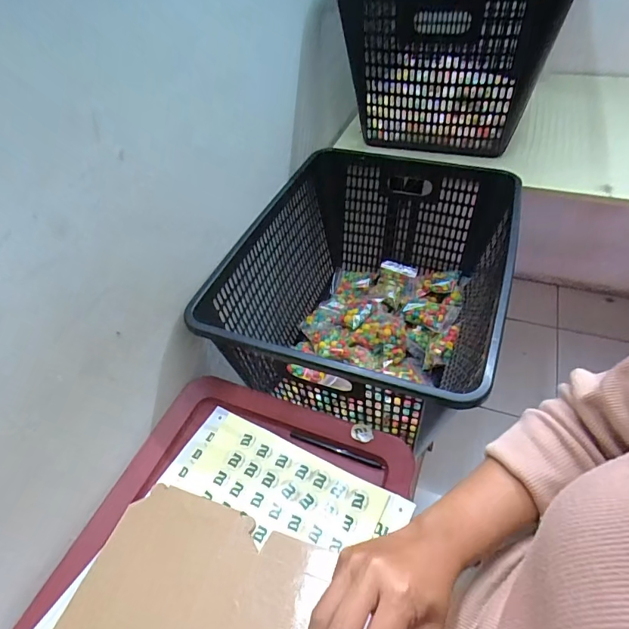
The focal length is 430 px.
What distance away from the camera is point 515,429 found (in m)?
0.362

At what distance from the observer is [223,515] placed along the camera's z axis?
556mm

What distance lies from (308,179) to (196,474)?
61.1 cm

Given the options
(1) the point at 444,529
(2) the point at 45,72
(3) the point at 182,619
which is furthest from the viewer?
(2) the point at 45,72

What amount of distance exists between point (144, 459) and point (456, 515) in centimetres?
45.1

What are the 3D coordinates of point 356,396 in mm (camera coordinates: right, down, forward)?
(58, 113, 594)

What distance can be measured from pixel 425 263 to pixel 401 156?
251mm

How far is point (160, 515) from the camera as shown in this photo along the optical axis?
1.838 ft

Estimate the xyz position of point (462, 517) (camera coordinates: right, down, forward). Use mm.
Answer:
(109, 149, 316)

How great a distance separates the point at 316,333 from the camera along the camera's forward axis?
906mm

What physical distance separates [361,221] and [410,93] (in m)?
0.282

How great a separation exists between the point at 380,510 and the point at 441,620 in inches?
10.91

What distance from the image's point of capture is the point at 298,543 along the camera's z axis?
52.6 cm

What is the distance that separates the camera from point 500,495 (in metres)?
0.319

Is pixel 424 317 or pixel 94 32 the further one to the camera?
pixel 424 317

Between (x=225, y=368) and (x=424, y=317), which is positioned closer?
(x=225, y=368)

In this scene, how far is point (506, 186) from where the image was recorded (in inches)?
34.77

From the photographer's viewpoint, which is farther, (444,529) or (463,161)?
(463,161)

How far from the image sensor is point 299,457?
604 millimetres

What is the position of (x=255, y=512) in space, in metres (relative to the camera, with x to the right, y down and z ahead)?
(-0.077, 0.256, 0.555)

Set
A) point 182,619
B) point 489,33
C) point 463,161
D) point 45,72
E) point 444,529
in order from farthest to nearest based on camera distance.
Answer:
point 463,161, point 489,33, point 45,72, point 182,619, point 444,529

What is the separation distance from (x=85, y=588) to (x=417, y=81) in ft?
3.245

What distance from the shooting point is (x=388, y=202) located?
964 millimetres
